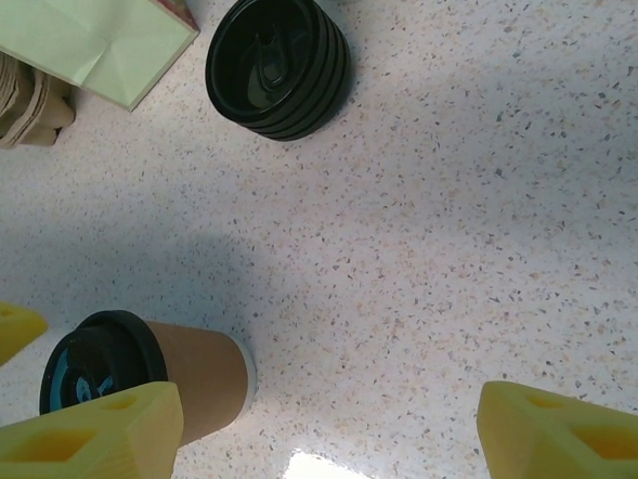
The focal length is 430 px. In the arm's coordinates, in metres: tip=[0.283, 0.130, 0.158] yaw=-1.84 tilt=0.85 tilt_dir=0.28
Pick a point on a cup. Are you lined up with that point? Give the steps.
Cup: at (117, 351)
Going straight down, the gripper lands at: (476, 370)
Error right in the picture ≈ -0.148 m
Error up in the picture ≈ 0.010 m
Picture right, in the arm's axes = (cos(yaw), sin(yaw)) = (cos(-1.84), sin(-1.84)) = (-0.266, -0.964)
Picture up, in the arm's axes = (-sin(yaw), cos(yaw)) = (0.964, -0.266)
Move = error right × picture right + error up × picture up = -0.148 × (-0.266, -0.964) + 0.010 × (0.964, -0.266) = (0.049, 0.140) m
Target = tip + move = (0.283, 0.130) + (0.049, 0.140) = (0.332, 0.270) m
Length of the move = √(0.049² + 0.140²) = 0.148 m
Lined up (within 0.02 m)? 0.148 ≥ 0.02, so no
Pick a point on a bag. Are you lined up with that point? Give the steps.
Bag: at (107, 37)
Going straight down, the gripper lands at: (476, 370)
Error right in the picture ≈ -0.263 m
Error up in the picture ≈ 0.269 m
Picture right, in the arm's axes = (cos(yaw), sin(yaw)) = (cos(-1.84), sin(-1.84)) = (-0.266, -0.964)
Picture up, in the arm's axes = (-sin(yaw), cos(yaw)) = (0.964, -0.266)
Move = error right × picture right + error up × picture up = -0.263 × (-0.266, -0.964) + 0.269 × (0.964, -0.266) = (0.329, 0.182) m
Target = tip + move = (0.283, 0.130) + (0.329, 0.182) = (0.612, 0.312) m
Length of the move = √(0.329² + 0.182²) = 0.376 m
Lined up (within 0.02 m)? 0.376 ≥ 0.02, so no
